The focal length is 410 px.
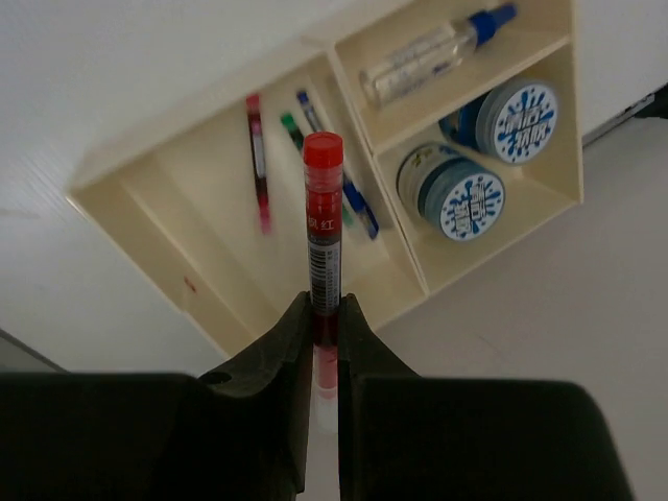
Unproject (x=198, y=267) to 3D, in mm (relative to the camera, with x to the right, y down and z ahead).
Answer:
(-121, 17, 343)

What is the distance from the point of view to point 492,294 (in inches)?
16.06

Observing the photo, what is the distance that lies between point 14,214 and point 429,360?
35.0 cm

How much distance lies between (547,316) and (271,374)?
0.354m

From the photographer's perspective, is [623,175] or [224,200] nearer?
[224,200]

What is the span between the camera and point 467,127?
1.046 ft

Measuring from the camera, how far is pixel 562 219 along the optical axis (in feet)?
1.449

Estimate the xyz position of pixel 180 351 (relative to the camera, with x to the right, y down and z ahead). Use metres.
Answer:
(-0.155, 0.098, 0.386)

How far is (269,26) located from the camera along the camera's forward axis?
278 mm

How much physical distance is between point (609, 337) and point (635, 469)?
10.1 cm

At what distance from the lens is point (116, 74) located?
0.260 meters

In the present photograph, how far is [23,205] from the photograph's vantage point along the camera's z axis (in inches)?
10.96

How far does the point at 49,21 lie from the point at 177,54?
7.0cm

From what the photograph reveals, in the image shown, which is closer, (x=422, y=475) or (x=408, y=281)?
(x=422, y=475)

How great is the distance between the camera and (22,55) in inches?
9.43

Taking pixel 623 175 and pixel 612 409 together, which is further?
pixel 623 175

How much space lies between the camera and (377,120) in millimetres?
296
